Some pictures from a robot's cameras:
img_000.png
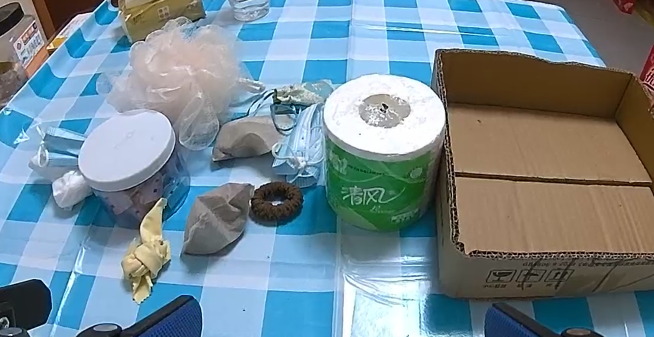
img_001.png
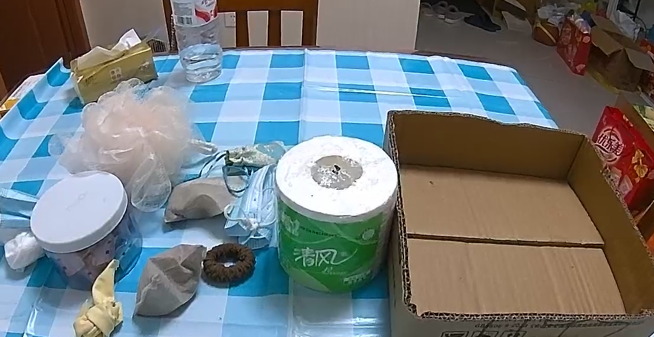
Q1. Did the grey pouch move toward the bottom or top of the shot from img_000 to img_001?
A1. Bottom

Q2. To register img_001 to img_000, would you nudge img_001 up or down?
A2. Up

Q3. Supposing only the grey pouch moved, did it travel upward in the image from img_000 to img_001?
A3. No

